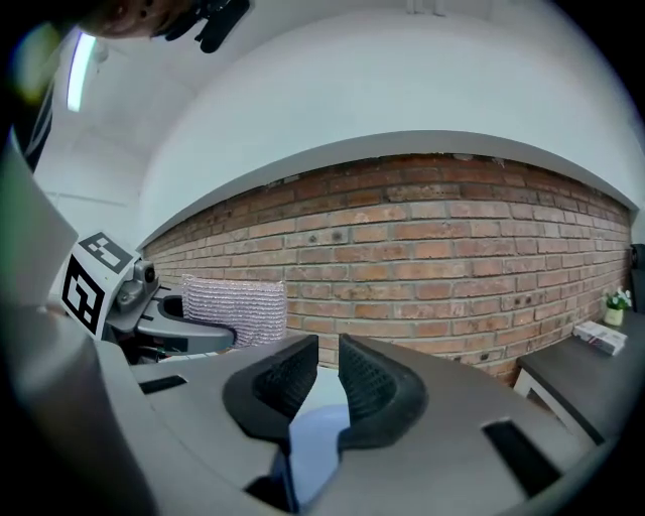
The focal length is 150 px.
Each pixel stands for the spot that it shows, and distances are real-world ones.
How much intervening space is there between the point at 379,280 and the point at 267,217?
48.5 centimetres

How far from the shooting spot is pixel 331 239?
1.615ft

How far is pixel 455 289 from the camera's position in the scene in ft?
1.18

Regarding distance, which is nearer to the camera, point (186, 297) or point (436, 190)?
point (186, 297)

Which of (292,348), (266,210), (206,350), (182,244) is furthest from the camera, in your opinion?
(182,244)

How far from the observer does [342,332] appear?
47.3 centimetres

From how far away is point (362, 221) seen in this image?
1.502ft

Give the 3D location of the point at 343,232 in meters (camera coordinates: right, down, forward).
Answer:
(0.059, -0.087, 0.479)

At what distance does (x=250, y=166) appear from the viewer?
1.451 ft

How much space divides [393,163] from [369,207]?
0.17 metres

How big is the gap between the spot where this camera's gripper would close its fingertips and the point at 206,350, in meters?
0.13

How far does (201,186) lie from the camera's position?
56.0cm

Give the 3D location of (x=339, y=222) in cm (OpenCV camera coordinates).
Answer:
(4.7, -12.1, 48.3)

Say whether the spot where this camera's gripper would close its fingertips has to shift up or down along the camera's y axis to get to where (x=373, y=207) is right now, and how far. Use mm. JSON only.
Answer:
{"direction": "up", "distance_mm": 216}

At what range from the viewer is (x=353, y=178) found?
1.526ft

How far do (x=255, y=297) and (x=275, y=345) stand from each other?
0.08m

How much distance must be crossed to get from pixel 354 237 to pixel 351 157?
0.806 feet

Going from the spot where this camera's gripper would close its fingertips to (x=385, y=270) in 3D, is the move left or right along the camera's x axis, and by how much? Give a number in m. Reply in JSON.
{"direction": "right", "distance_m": 0.186}

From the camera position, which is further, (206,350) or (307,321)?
(307,321)

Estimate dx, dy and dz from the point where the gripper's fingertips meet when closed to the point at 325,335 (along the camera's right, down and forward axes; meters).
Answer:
(0.008, 0.207, 0.386)

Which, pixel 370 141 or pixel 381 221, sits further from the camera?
pixel 381 221

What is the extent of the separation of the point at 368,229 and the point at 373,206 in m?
0.07

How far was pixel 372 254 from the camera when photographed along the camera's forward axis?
1.463 ft

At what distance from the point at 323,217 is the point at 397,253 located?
26.5cm

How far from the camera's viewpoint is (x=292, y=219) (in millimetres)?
544

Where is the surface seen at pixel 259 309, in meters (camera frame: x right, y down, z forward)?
(-0.073, 0.056, 0.159)

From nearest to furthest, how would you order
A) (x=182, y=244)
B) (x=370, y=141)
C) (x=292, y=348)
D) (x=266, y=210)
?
(x=292, y=348) → (x=370, y=141) → (x=266, y=210) → (x=182, y=244)
